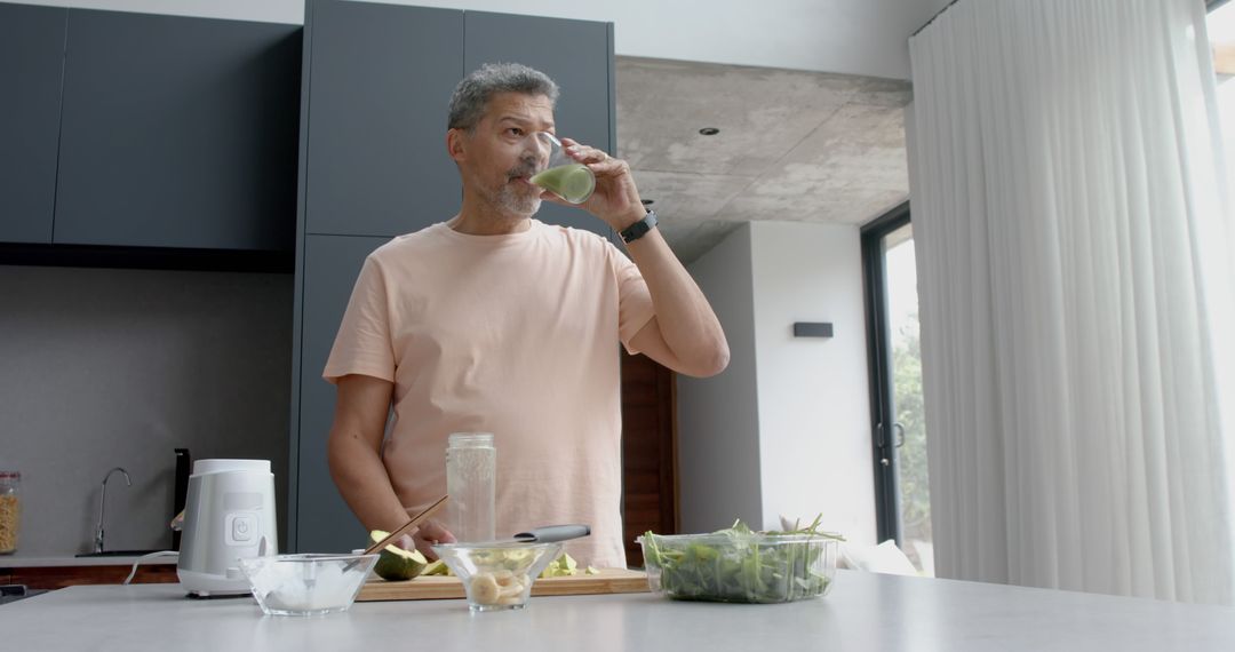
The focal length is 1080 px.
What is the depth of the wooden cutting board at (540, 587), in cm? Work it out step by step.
Endpoints: (360, 591), (648, 581)
Actual size ≈ 31.0 cm
Apparent size = √((648 - 360)² + (591 - 581)²) = 288 px
Depth = focal length · actual size / apparent size = 1080 · 31.0 / 288 = 116.2 cm
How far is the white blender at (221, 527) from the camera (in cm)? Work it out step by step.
Endpoints: (226, 458), (226, 596)
Actual size ≈ 16.2 cm
Apparent size = 596 - 458 = 138 px
Depth = focal length · actual size / apparent size = 1080 · 16.2 / 138 = 126.8 cm
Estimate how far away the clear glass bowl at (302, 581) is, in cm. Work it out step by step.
Endpoints: (241, 567), (374, 567)
Actual size ≈ 11.9 cm
Apparent size = 374 - 241 = 133 px
Depth = focal length · actual size / apparent size = 1080 · 11.9 / 133 = 96.6 cm
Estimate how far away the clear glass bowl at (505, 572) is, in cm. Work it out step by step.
Endpoints: (435, 552), (561, 546)
Actual size ≈ 11.5 cm
Apparent size = √((561 - 435)² + (552 - 546)²) = 126 px
Depth = focal length · actual size / apparent size = 1080 · 11.5 / 126 = 98.6 cm
